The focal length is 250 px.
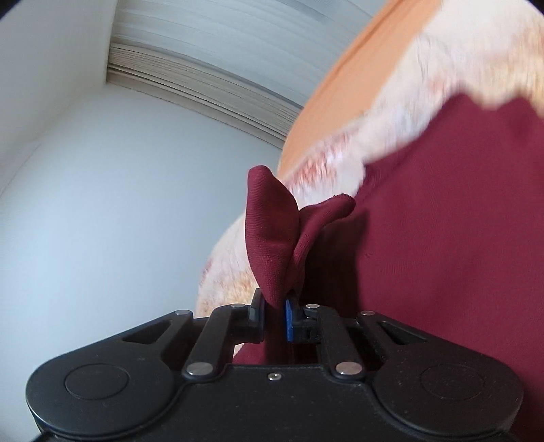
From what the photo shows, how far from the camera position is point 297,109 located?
2.14 metres

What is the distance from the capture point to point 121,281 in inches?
52.00

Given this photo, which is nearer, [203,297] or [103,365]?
[103,365]

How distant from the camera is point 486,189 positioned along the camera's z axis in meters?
0.10

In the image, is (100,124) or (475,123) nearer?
(475,123)

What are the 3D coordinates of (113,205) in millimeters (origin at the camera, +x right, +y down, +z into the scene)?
(-1134, -203, 1487)

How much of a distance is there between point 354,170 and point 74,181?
195.8cm

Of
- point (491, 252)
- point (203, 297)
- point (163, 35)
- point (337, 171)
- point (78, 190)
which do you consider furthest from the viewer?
point (163, 35)

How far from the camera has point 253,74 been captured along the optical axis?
1.95 m

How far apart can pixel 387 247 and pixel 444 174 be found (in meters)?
0.07

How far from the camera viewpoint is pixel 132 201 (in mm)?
1570

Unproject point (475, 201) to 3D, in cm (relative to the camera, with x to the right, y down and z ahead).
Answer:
(11.1, -1.9, 10.8)

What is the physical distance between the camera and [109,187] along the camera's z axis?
152.4 centimetres

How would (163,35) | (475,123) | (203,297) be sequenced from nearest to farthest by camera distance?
(475,123) → (203,297) → (163,35)

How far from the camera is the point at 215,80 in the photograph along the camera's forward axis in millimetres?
1977

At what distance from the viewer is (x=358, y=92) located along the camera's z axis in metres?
0.62

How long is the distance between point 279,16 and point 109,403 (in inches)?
90.25

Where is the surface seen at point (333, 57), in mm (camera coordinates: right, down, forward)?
(472, -1480, 1714)

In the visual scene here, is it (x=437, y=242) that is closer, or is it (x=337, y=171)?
(x=437, y=242)

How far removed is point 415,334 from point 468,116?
0.515 feet

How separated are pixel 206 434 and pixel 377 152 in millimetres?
265

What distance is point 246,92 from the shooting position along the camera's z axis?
2053mm

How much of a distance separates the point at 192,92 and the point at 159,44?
0.63 metres
